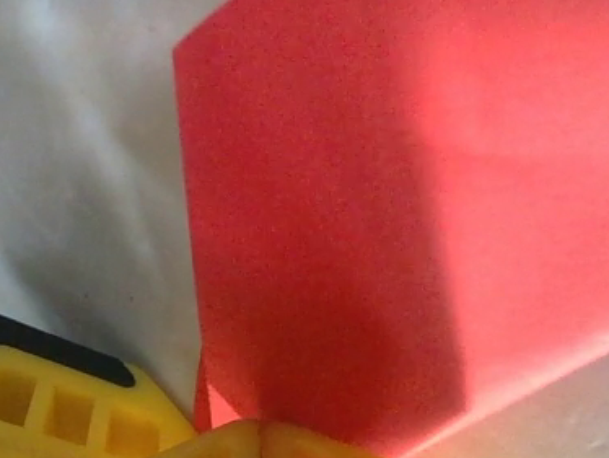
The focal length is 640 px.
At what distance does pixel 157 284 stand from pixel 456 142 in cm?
7.0

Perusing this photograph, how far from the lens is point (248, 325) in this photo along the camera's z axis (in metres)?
0.092

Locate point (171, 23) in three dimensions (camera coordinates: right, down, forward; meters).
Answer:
(-0.021, -0.032, 0.097)

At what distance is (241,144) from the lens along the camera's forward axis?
8.3 centimetres

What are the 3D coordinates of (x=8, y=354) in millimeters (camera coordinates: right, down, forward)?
(-52, 22, 110)

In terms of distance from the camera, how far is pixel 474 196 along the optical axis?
7.1cm

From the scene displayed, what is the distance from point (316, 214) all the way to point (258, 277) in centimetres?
1.4

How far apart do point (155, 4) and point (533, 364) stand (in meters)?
0.075

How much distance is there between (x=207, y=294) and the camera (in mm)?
95

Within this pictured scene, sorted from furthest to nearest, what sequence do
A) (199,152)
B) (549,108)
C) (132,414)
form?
(132,414) > (199,152) > (549,108)

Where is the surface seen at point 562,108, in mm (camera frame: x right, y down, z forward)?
(25, -12, 64)

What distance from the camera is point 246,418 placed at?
97 mm

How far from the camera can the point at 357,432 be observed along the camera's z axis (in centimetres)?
8.8

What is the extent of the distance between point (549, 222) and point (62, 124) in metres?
0.094

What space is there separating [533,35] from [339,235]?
0.031 m

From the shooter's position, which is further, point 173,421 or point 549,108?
point 173,421

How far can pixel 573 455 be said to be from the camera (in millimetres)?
79

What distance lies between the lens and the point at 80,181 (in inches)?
4.94

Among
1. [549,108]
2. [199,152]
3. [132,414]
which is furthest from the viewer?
[132,414]

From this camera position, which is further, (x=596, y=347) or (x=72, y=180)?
(x=72, y=180)

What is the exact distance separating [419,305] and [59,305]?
9.8cm

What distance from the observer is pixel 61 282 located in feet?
0.465

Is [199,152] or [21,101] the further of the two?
[21,101]
